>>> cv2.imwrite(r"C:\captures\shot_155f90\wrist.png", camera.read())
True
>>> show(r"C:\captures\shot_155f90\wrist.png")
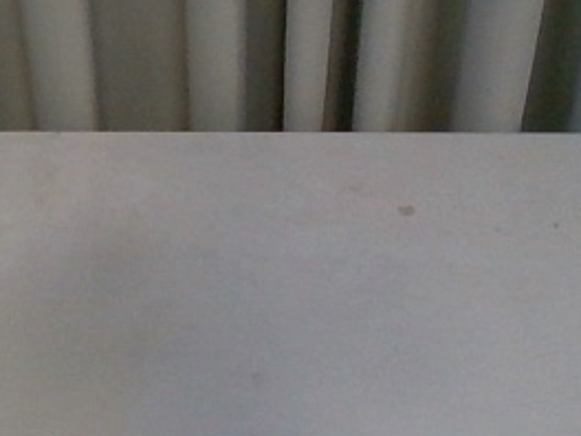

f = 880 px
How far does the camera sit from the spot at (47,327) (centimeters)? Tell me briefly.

39.1 cm, roughly.

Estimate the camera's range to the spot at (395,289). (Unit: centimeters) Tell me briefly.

It's about 42.4 cm away.

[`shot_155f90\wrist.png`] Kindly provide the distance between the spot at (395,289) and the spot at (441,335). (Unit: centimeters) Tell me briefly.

Approximately 3.8 cm.

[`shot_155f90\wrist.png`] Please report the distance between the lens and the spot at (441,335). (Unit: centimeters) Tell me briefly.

I'd say 39.6 cm.

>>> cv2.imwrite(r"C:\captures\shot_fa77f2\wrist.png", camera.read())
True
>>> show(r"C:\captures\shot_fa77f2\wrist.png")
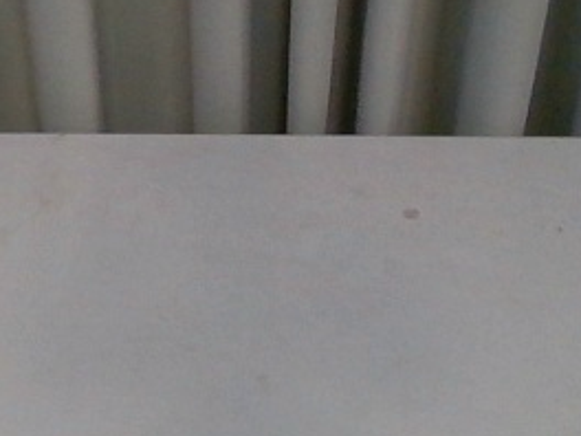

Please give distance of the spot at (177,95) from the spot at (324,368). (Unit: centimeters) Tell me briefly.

About 30.2 cm, straight-line.

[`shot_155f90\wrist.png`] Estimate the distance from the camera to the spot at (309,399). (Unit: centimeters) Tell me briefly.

Approximately 35.7 cm.

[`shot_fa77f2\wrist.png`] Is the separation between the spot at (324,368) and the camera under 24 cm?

No

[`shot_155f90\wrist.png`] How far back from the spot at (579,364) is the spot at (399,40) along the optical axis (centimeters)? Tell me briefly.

It's 17.5 cm deeper.

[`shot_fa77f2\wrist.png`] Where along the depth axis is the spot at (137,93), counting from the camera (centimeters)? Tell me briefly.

61.5 cm from the camera.

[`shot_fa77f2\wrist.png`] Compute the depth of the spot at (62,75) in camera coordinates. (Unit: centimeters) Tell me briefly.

That's 58.3 cm.

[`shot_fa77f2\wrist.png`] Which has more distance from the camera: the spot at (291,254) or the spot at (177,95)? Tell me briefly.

The spot at (177,95) is deeper.

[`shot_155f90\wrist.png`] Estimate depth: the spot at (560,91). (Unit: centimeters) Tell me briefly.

Depth: 60.3 cm.

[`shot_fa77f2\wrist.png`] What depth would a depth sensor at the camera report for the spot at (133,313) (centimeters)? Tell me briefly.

Looks like 40.2 cm.

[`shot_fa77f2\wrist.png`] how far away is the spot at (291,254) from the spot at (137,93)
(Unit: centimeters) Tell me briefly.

roughly 22.6 cm

